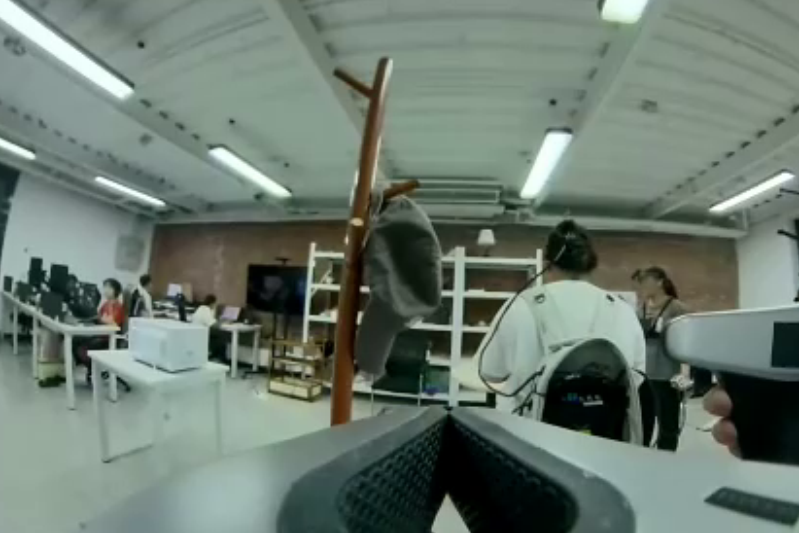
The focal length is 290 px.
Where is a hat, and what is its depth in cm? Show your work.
Pixel: (403, 273)
Edges: (370, 286), (440, 292)
Size in pixels = √((440 - 370)² + (292 - 286)²) = 70 px
Actual size ≈ 10.4 cm
Distance = focal length · actual size / size in pixels = 290 · 10.4 / 70 = 43.1 cm
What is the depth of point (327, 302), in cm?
374.3
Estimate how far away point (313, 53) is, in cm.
151.2
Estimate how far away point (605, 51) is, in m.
1.500
